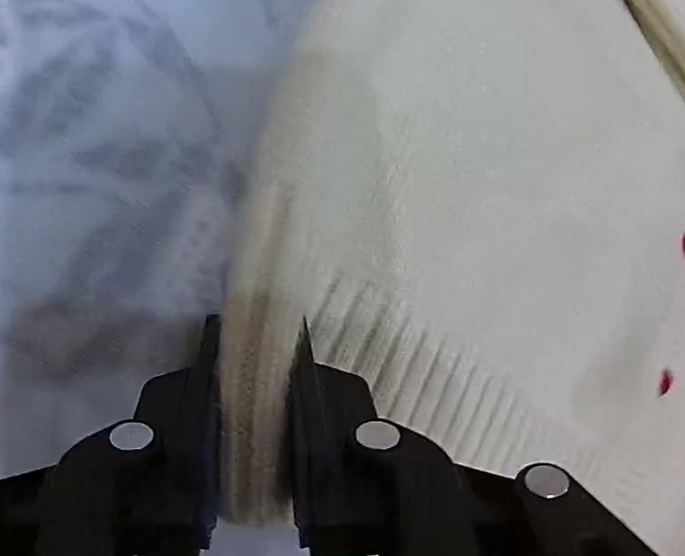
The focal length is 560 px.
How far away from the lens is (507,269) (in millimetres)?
170

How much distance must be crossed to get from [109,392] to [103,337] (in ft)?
0.040

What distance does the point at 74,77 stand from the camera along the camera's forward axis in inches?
4.29

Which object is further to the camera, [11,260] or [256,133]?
[256,133]

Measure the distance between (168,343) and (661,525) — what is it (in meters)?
0.267

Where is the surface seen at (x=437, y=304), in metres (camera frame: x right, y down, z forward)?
(0.026, 0.008, 0.152)

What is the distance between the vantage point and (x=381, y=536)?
0.244ft

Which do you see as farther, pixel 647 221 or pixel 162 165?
pixel 647 221

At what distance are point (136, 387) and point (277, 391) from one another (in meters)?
0.032

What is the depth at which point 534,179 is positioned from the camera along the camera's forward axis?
0.598ft

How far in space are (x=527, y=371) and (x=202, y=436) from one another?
4.77 inches

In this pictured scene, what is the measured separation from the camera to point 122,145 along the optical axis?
115 mm

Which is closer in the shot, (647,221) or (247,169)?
(247,169)

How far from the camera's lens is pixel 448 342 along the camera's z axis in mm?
153

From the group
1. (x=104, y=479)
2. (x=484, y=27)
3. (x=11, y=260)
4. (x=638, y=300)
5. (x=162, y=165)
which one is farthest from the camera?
(x=638, y=300)

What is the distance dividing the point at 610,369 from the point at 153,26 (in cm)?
20.1

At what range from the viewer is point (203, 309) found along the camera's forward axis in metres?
0.125

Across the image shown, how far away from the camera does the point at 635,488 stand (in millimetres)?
215

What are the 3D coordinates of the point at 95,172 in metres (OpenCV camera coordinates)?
(-0.054, -0.022, 0.111)

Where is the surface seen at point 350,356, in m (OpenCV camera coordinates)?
(0.002, 0.019, 0.134)

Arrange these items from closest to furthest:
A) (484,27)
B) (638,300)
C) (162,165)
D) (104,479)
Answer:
(104,479) → (162,165) → (484,27) → (638,300)

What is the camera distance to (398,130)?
0.149m

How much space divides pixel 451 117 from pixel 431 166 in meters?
0.020
